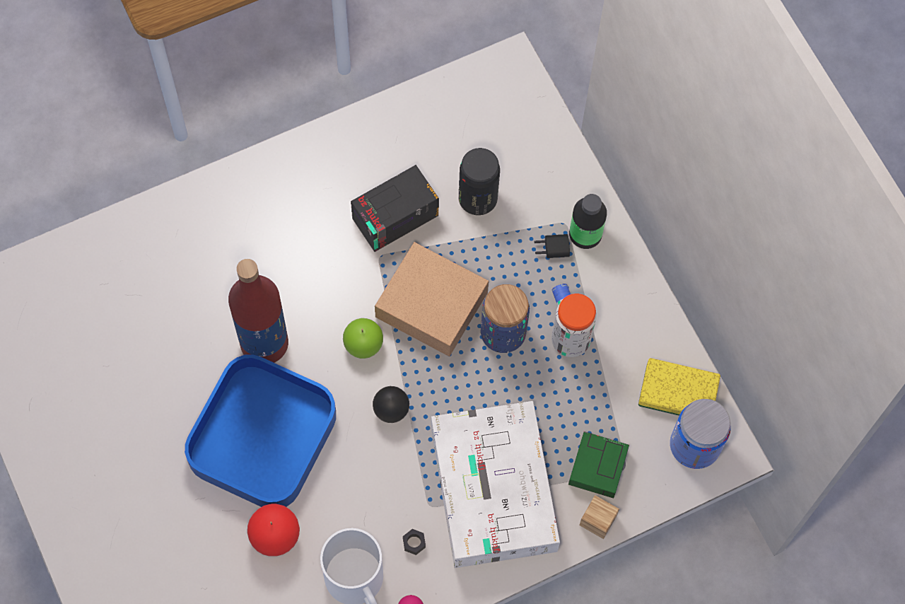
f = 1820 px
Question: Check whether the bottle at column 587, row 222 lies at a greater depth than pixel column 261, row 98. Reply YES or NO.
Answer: NO

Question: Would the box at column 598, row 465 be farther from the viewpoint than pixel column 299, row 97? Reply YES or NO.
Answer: NO

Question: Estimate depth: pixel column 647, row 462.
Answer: 2.78 metres

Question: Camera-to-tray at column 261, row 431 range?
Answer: 2.79 metres

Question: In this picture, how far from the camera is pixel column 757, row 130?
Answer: 2.71 metres

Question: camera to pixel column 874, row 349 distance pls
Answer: 2.64 metres

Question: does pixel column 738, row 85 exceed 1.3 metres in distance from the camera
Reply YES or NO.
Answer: YES

